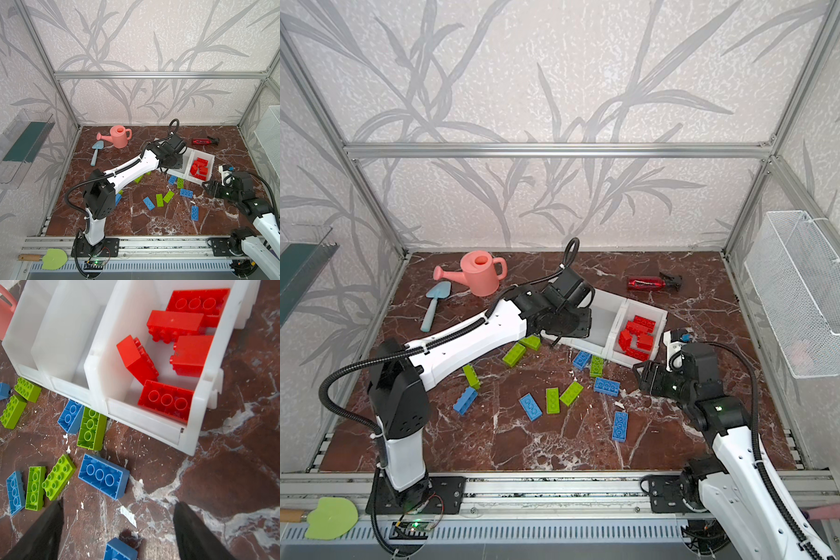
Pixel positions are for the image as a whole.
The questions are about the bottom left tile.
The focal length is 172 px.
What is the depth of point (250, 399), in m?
0.174
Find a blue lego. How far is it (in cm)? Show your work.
Pixel: (120, 551)
Opposite edges: (105, 550), (135, 550)
Span in pixels = 135 - 105 = 30 px
Actual span ≈ 3.4 cm
Depth = focal length * actual span / span in pixels = 172 * 3.4 / 30 = 19.5 cm
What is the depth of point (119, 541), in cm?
20.3
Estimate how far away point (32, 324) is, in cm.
34.9
